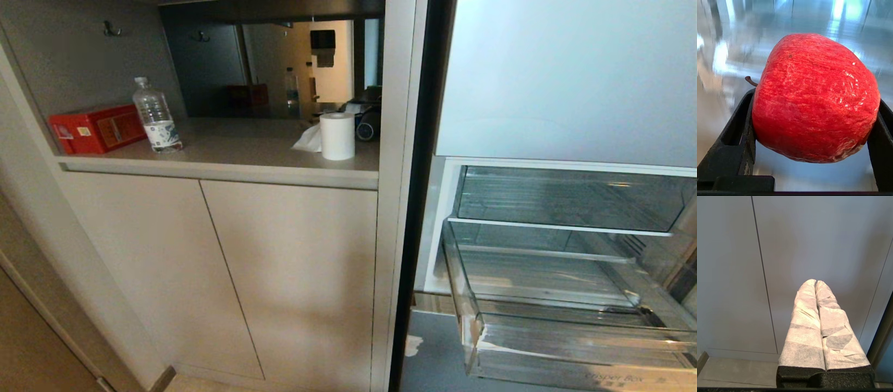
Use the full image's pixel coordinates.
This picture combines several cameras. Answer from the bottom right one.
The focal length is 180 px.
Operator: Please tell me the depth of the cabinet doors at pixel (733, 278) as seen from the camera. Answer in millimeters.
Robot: I'd say 771 millimeters.
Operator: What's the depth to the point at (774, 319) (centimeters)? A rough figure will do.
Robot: The depth is 92 centimeters.
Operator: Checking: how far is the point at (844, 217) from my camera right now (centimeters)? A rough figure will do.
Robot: The depth is 57 centimeters.
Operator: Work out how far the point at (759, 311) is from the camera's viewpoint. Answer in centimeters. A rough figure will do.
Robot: Looks like 89 centimeters.
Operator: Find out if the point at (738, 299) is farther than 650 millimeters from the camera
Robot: Yes.
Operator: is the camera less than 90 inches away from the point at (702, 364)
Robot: Yes.
